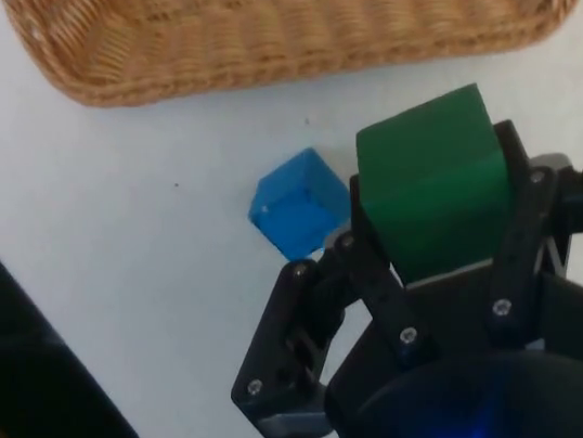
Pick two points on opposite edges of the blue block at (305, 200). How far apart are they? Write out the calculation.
Physical size ≈ 6.8 cm
Opposite edges: (265, 236), (335, 174)
Apparent size = √((335 - 265)² + (236 - 174)²) = 94 px
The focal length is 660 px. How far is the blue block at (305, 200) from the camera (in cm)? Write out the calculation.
Depth = focal length · physical size / apparent size = 660 · 6.8 / 94 = 47.7 cm
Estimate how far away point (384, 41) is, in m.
0.354
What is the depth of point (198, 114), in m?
0.455
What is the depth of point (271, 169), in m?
0.480
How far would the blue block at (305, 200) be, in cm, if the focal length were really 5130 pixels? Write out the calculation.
Depth = focal length · physical size / apparent size = 5130 · 6.8 / 94 = 371.1 cm
